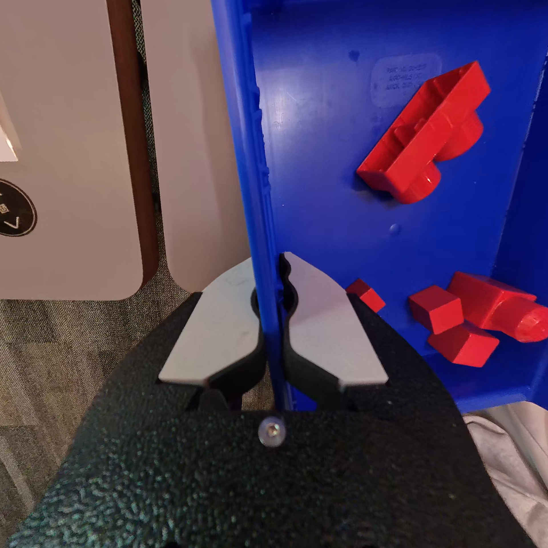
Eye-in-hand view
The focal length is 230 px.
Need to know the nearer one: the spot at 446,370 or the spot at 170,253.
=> spot at 170,253
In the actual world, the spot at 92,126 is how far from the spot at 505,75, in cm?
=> 25.1
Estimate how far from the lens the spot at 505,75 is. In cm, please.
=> 14.3
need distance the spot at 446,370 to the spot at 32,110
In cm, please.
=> 34.1
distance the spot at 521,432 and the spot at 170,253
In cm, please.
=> 51.4
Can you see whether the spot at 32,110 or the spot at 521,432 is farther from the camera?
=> spot at 521,432
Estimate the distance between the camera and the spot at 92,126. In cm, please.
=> 13.1
